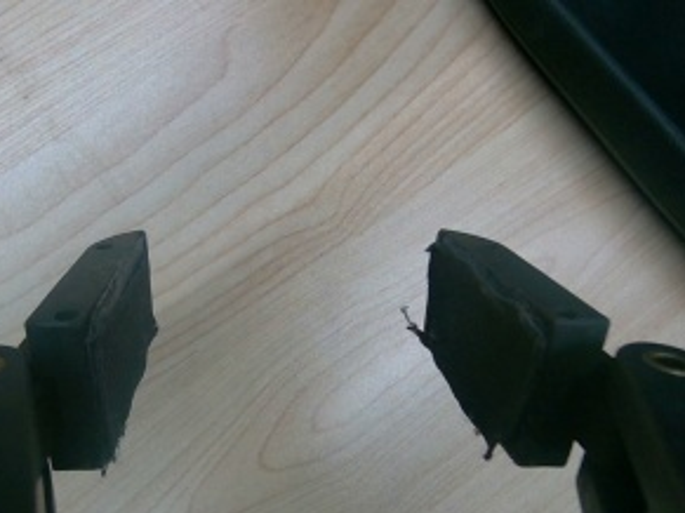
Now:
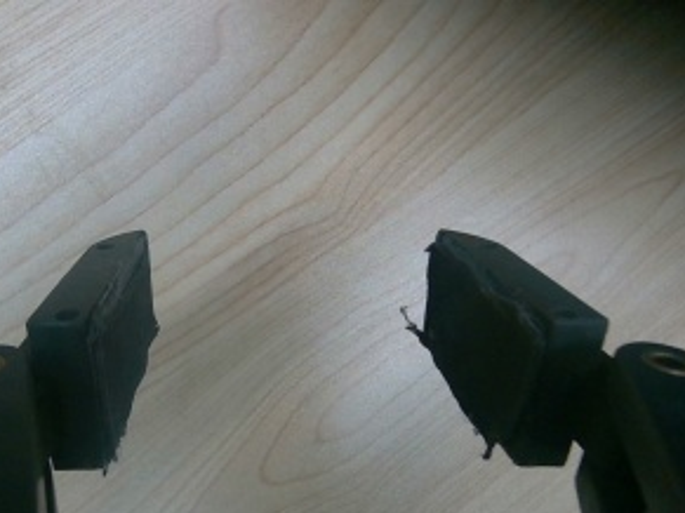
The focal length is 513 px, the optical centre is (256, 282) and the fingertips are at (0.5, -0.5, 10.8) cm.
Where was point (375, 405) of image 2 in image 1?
[368, 397]
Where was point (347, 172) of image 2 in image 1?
[343, 180]
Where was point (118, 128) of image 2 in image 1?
[132, 136]
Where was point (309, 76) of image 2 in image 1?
[309, 91]
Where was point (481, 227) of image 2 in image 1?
[472, 230]
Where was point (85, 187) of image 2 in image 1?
[101, 190]
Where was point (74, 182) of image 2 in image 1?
[90, 185]
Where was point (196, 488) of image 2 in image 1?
[199, 473]
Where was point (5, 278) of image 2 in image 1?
[24, 273]
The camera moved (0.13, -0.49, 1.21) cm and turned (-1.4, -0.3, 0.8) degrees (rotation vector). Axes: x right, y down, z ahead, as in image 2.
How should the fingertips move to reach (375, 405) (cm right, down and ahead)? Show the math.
In image 1: (368, 397)
Lens distortion: small
Corrected for the turn = (368, 397) rotated by (1.4, 0.3, -0.8) degrees = (372, 382)
Parallax in y = 382 - 405 = -23 px
Pixels from centre = 382 - 282 = 100 px
Depth = (focal length × move down - pixels from centre × move ahead) / parallax = (513 × (-0.49) - 100 × 1.21) / (-23) = (-251.37 - 121) / (-23) = -372.37 / (-23) = 16.2 cm
Right of the camera = (x - centre x) × depth / focal length = (375 - 256) × 16.2 / 513 = 3.8 cm
Down from the camera = (y - centre y) × depth / focal length = (405 - 282) × 16.2 / 513 = 3.9 cm
Offset = (right, down, depth) - fingertips = (3.8, 3.9, 16.2) - (0.5, -0.5, 10.8) = (3.3, 4.4, 5.4) cm
Between the fingers? no
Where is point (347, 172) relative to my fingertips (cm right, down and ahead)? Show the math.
In image 1: (343, 180)
Lens distortion: small
Corrected for the turn = (343, 180) rotated by (1.4, 0.3, -0.8) degrees = (345, 166)
Parallax in y = 166 - 172 = -6 px, too small to triangulate
Depth by eye ≈ 16.7 cm
Right of the camera = (x - centre x) × depth / focal length = (347 - 256) × 16.7 / 513 = 3.0 cm
Down from the camera = (y - centre y) × depth / focal length = (172 - 282) × 16.7 / 513 = -3.6 cm
Offset = (right, down, depth) - fingertips = (3.0, -3.6, 16.7) - (0.5, -0.5, 10.8) = (2.5, -3.1, 5.9) cm
Between the fingers? no
